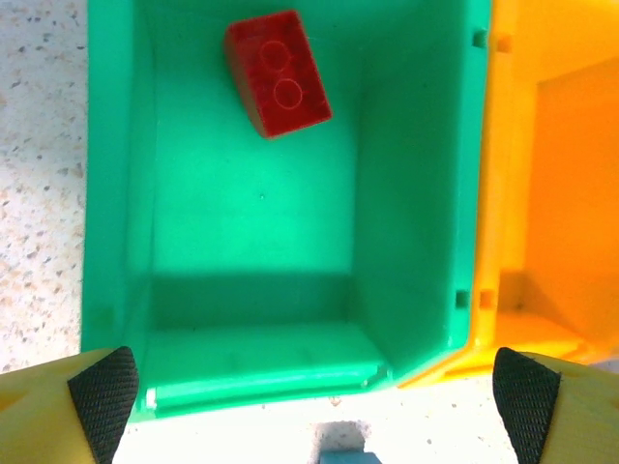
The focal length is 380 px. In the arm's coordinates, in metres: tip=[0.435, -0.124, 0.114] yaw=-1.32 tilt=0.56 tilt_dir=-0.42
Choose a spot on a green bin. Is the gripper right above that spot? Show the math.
Green bin: pixel (291, 266)
Spot straight below the gripper: (244, 293)
Offset right in the picture ≈ 0.023 m
Offset up in the picture ≈ 0.013 m
Picture right, in the arm's axes = (cos(yaw), sin(yaw)) = (cos(-1.32), sin(-1.32)) = (0.248, -0.969)
Picture up, in the arm's axes = (-sin(yaw), cos(yaw)) = (0.969, 0.248)
Move = offset right × picture right + offset up × picture up = 0.023 × (0.248, -0.969) + 0.013 × (0.969, 0.248) = (0.018, -0.019) m
New position = tip + move = (0.435, -0.124) + (0.018, -0.019) = (0.453, -0.143) m
Length of the move = √(0.018² + (-0.019)²) = 0.026 m
Lined up (within 0.02 m)? 0.026 ≥ 0.02, so no
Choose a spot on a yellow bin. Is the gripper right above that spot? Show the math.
Yellow bin: pixel (546, 266)
Spot straight below the gripper: (244, 293)
Offset right in the picture ≈ 0.172 m
Offset up in the picture ≈ 0.008 m
Picture right, in the arm's axes = (cos(yaw), sin(yaw)) = (cos(-1.32), sin(-1.32)) = (0.248, -0.969)
Picture up, in the arm's axes = (-sin(yaw), cos(yaw)) = (0.969, 0.248)
Move = offset right × picture right + offset up × picture up = 0.172 × (0.248, -0.969) + 0.008 × (0.969, 0.248) = (0.050, -0.165) m
New position = tip + move = (0.435, -0.124) + (0.050, -0.165) = (0.485, -0.289) m
Length of the move = √(0.050² + (-0.165)²) = 0.172 m
Lined up (within 0.02 m)? 0.172 ≥ 0.02, so no
